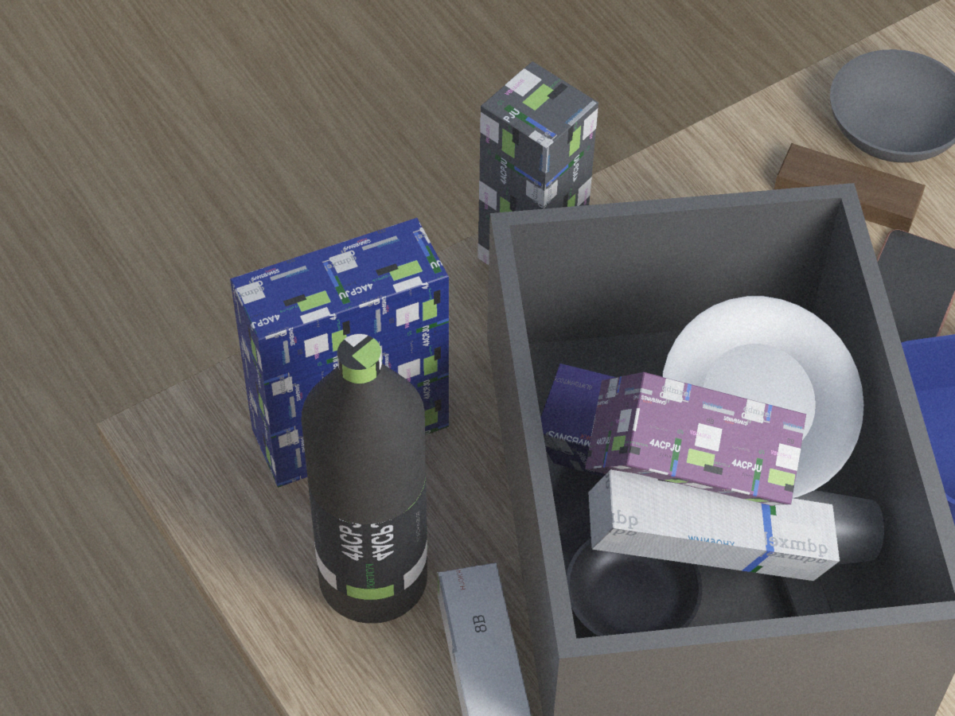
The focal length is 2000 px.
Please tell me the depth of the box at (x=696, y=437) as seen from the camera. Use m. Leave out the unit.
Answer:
1.44
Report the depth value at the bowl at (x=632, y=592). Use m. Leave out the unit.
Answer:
1.60
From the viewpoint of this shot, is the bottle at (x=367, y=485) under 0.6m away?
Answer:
no
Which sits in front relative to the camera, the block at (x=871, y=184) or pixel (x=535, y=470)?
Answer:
pixel (x=535, y=470)
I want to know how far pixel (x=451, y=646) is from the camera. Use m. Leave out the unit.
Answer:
1.55
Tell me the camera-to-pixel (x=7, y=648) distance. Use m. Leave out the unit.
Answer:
2.54
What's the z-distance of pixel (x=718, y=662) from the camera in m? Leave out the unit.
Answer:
1.42
